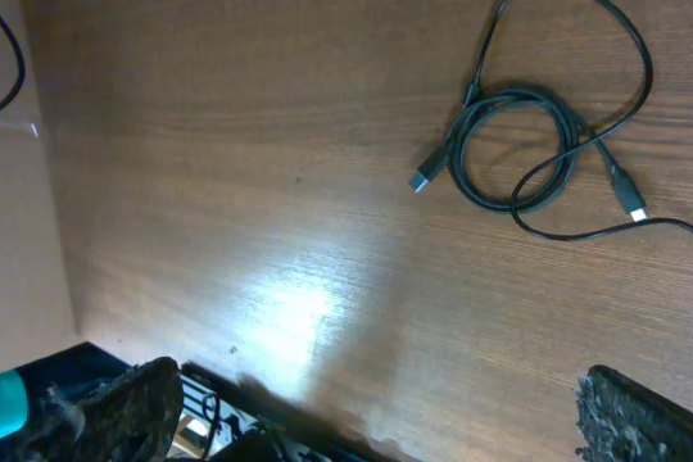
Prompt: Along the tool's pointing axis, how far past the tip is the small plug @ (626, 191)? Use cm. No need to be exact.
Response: around 18 cm

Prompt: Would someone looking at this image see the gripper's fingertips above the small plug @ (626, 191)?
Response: no

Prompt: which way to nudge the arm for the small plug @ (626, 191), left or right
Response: right

